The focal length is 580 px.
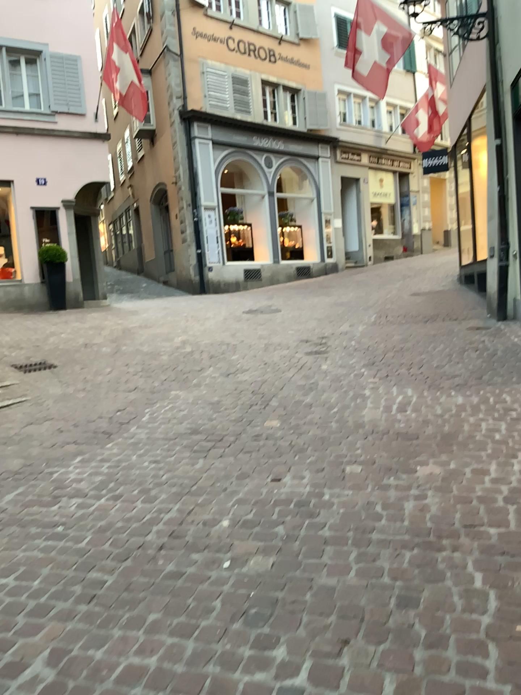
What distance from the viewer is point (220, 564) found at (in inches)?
95.0

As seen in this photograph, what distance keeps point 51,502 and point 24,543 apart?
1.41ft

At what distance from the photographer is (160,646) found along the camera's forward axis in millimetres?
1949

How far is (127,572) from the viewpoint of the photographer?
2424mm

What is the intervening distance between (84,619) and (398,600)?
1.15 metres

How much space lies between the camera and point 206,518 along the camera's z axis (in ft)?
9.29

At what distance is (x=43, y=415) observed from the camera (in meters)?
4.86

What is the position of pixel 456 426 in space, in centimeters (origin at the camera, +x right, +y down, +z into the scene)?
(130, 57, 382)

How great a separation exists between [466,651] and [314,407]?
2.83 meters

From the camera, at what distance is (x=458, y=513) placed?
2625 mm

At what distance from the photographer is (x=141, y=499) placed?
3.12m

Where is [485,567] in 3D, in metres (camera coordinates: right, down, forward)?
(0.86, 0.86, 2.19)

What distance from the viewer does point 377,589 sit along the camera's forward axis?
2.12 meters

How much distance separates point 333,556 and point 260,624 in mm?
489

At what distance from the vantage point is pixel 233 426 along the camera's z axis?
14.0 ft

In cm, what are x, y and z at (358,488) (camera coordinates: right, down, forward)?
(51, 77, 299)

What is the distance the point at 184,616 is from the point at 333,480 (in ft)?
4.10
